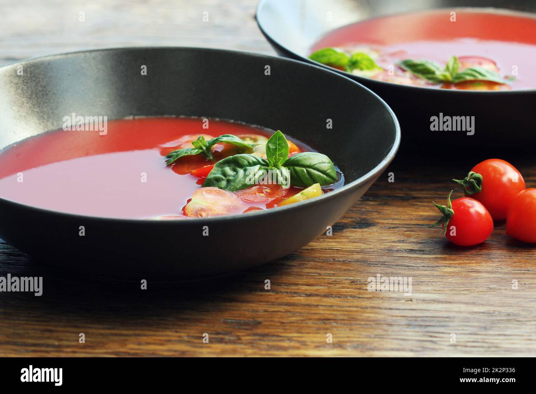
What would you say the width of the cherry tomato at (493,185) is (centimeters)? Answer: Somewhere near 2.9 cm.
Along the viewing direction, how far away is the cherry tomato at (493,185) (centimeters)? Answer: The cherry tomato at (493,185) sits about 61.2 cm away.
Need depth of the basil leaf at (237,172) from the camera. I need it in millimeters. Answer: Around 576 mm.
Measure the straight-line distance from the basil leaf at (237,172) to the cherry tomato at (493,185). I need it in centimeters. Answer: Close to 15.2 cm.
